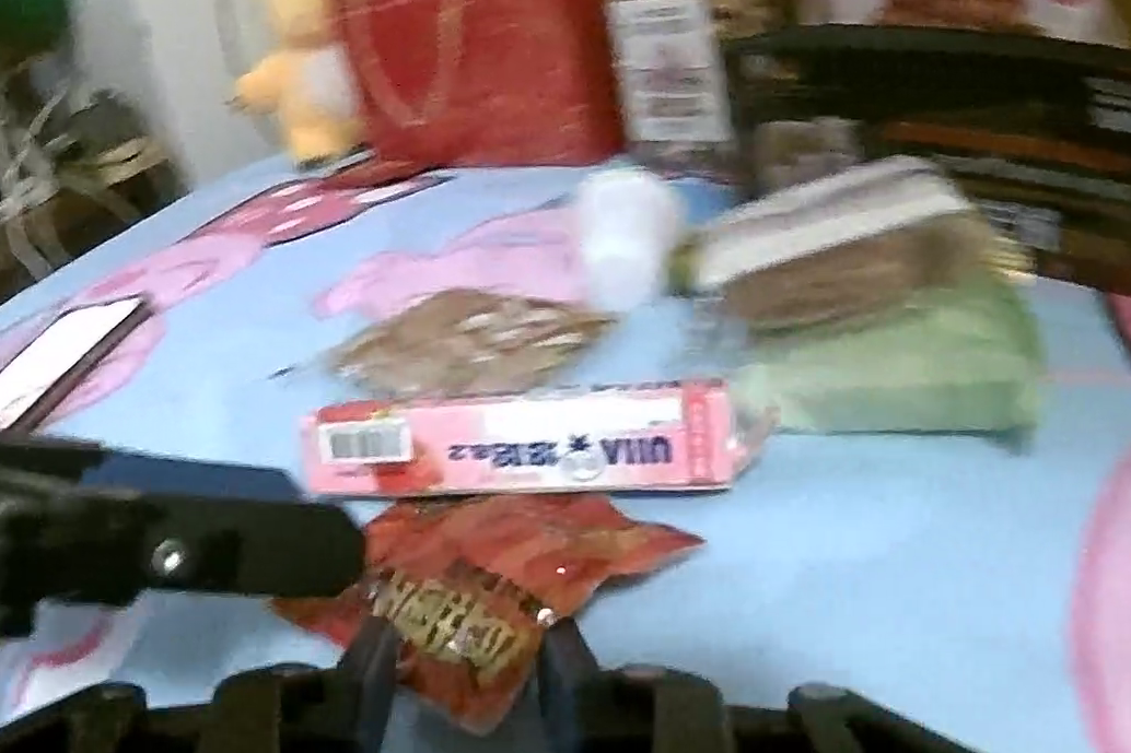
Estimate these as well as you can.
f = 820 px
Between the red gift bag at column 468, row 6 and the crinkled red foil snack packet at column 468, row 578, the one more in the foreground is the crinkled red foil snack packet.
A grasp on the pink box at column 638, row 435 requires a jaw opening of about 2.4 cm.
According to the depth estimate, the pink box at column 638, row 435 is 19.1 cm from the camera.
